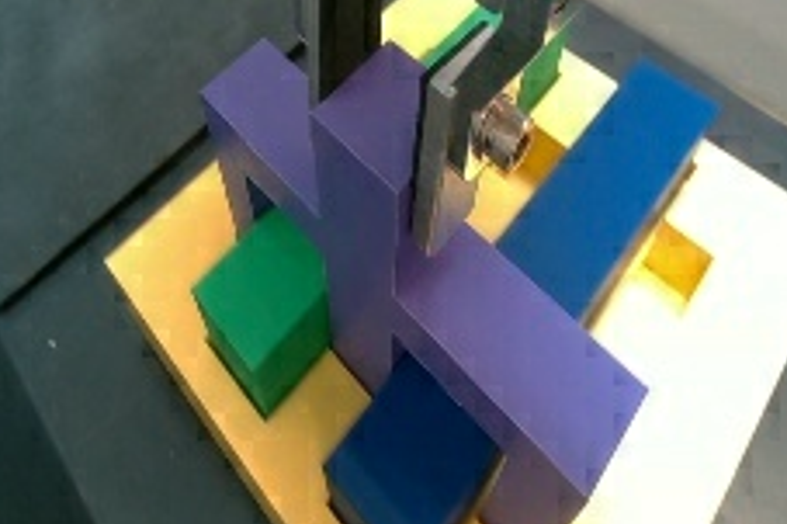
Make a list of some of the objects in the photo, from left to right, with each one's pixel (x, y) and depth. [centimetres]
green block: [265, 310], 19.8 cm
green block: [542, 71], 26.7 cm
blue block: [615, 182], 21.3 cm

